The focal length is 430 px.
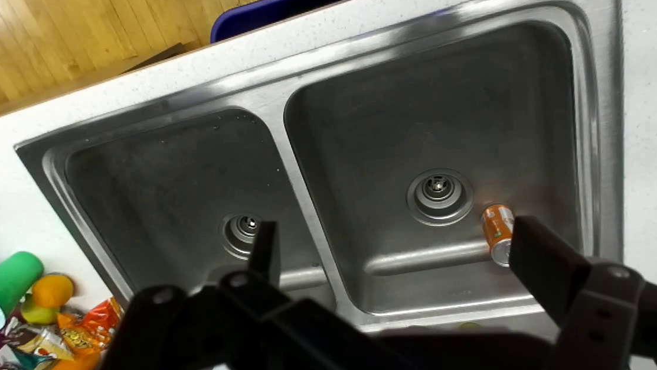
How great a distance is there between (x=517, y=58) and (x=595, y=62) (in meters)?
0.107

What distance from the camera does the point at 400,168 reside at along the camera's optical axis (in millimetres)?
720

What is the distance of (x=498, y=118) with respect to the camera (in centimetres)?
65.5

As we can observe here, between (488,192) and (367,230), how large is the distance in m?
0.214

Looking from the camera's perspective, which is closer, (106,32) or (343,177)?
(343,177)

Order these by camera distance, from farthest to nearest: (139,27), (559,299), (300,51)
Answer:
(139,27) → (300,51) → (559,299)

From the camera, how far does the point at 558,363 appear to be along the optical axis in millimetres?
78

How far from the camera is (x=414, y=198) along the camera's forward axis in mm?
748

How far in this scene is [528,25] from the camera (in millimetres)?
512

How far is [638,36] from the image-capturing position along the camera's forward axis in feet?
1.585

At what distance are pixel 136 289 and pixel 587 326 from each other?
0.851 meters

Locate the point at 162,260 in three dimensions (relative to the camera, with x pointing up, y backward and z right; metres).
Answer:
(-0.153, -0.865, -0.338)

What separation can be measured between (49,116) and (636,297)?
0.723 m

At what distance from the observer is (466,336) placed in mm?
98

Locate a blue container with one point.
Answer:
[292, 7]

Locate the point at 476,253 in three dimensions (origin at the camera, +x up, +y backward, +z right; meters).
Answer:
(-0.120, -0.764, 0.258)

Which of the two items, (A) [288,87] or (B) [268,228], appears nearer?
(B) [268,228]

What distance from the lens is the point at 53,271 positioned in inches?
30.96
